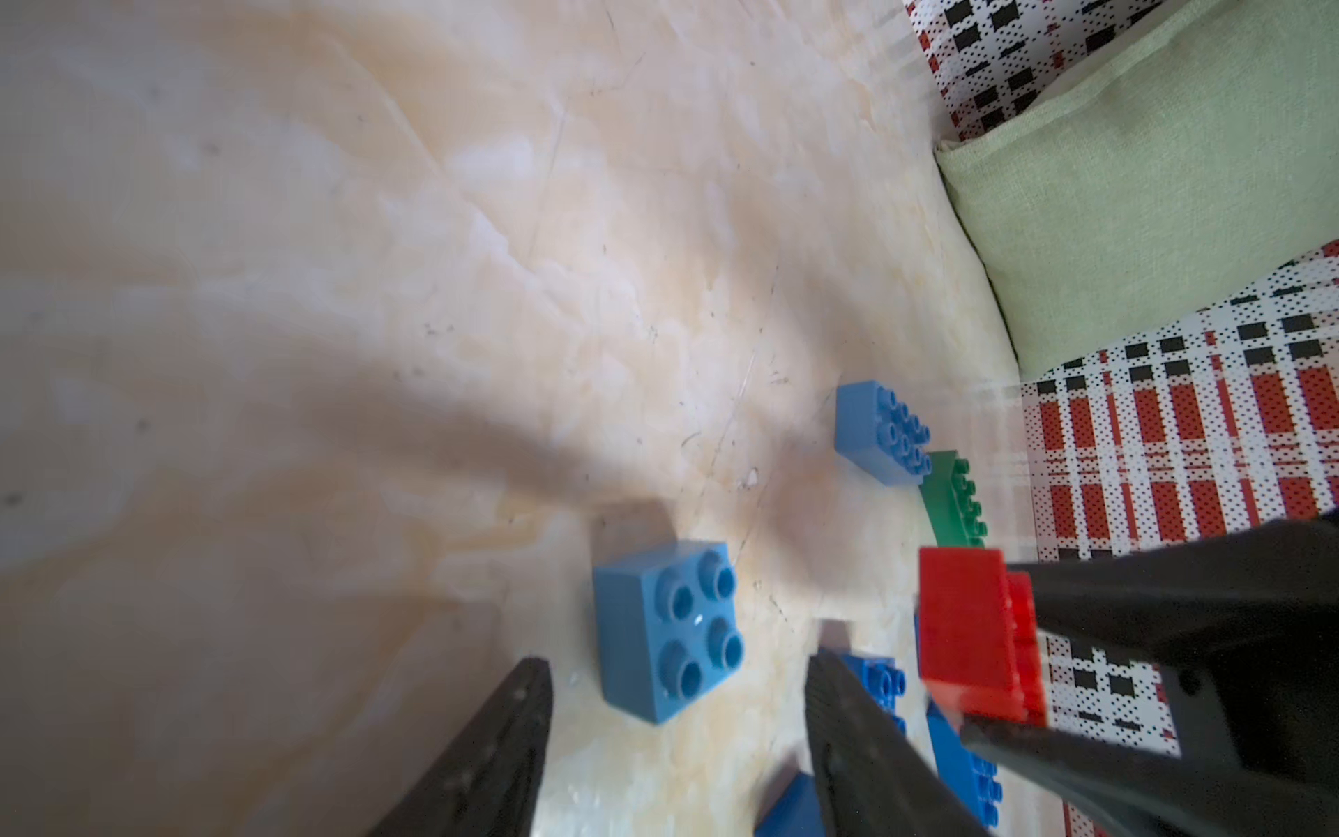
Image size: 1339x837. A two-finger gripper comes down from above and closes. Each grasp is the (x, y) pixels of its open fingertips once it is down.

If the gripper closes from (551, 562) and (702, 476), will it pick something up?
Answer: No

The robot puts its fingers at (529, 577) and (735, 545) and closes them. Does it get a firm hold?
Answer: Yes

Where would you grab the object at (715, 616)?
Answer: [[575, 744], [704, 512]]

